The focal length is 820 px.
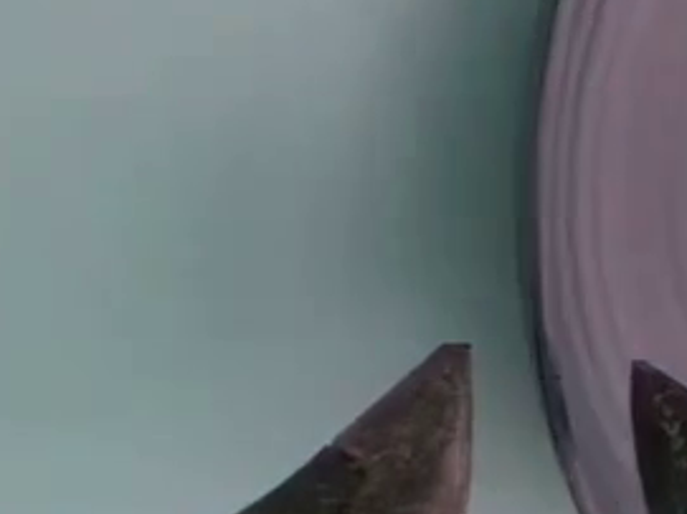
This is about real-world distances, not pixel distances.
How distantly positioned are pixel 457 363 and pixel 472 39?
4.7cm

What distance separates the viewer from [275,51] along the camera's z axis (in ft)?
0.351

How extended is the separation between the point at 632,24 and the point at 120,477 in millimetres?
94

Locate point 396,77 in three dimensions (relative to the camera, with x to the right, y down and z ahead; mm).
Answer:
(8, -25, 112)

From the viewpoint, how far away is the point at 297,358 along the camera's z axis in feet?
0.374

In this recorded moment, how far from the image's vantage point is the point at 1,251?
0.342 ft

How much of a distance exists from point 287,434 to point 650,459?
50mm

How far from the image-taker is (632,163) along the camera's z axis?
0.391 feet

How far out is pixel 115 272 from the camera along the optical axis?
4.17 inches

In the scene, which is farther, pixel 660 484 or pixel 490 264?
pixel 490 264

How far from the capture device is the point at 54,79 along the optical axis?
10.1 centimetres

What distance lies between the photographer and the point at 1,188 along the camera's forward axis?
0.336 ft

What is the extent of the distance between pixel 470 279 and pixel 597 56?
1.47 inches

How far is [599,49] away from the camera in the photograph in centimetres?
11.4

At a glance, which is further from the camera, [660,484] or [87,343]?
[87,343]

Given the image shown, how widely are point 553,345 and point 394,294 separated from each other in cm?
2.6

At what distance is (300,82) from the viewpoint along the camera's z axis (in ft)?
0.356

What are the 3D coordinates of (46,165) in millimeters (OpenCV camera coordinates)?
(-35, -11, 103)

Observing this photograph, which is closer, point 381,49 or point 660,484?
point 660,484

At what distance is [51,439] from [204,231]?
1.26 inches

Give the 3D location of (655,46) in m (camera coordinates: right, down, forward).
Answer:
(0.047, -0.032, 0.116)
